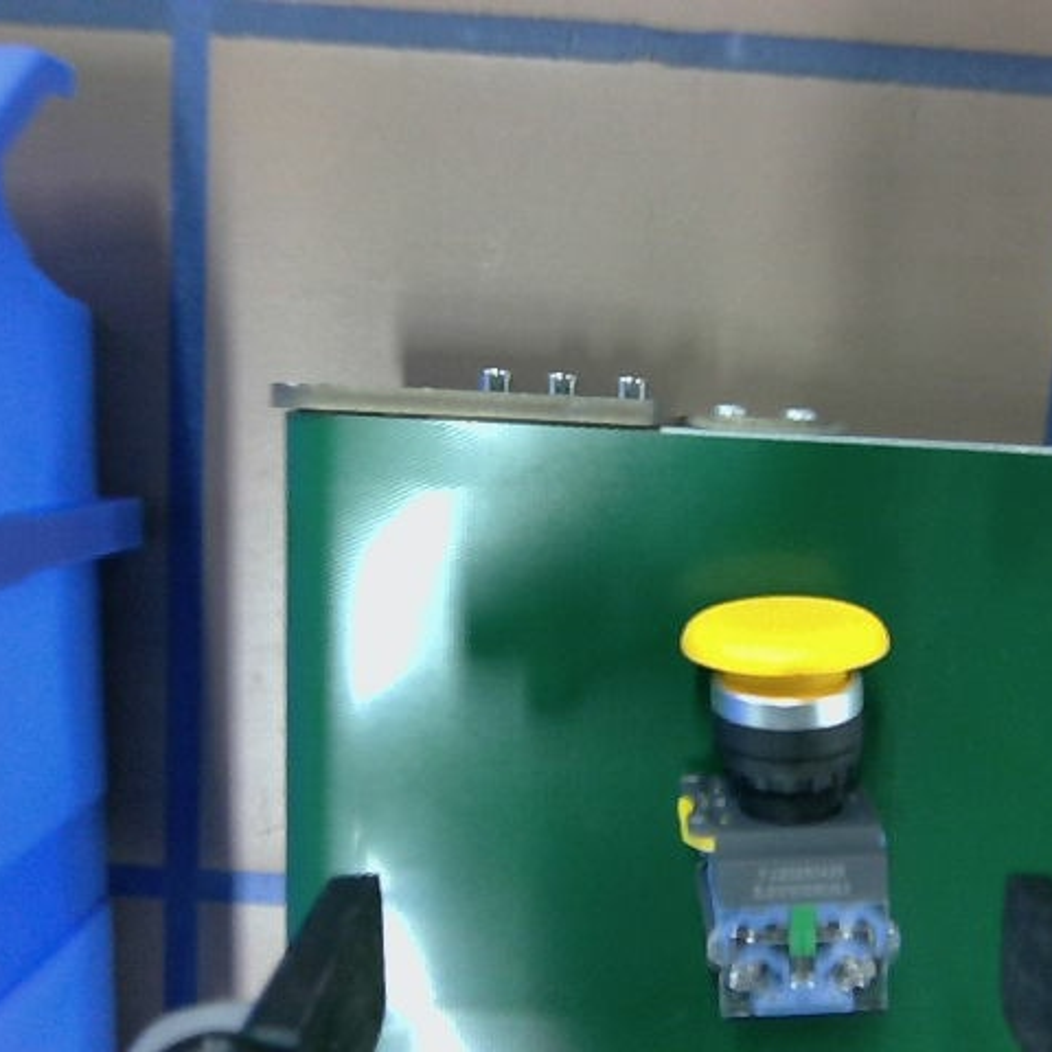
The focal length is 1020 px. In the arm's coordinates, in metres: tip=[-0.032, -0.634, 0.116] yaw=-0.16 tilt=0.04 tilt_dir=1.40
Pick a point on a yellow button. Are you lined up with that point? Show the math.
Yellow button: pixel (765, 636)
Going straight down, the gripper lands at: (683, 773)
Error right in the picture ~ 0.017 m
Error up in the picture ~ 0.032 m
Picture right, in the arm's axes = (cos(yaw), sin(yaw)) = (cos(-0.16), sin(-0.16)) = (0.987, -0.159)
Picture up, in the arm's axes = (-sin(yaw), cos(yaw)) = (0.159, 0.987)
Move = error right * picture right + error up * picture up = 0.017 * (0.987, -0.159) + 0.032 * (0.159, 0.987) = (0.022, 0.029) m
Target = tip + move = (-0.032, -0.634) + (0.022, 0.029) = (-0.010, -0.605) m
Length of the move = sqrt(0.022**2 + 0.029**2) = 0.036 m
Lined up (within 0.02 m)? 0.036 >= 0.02, so no
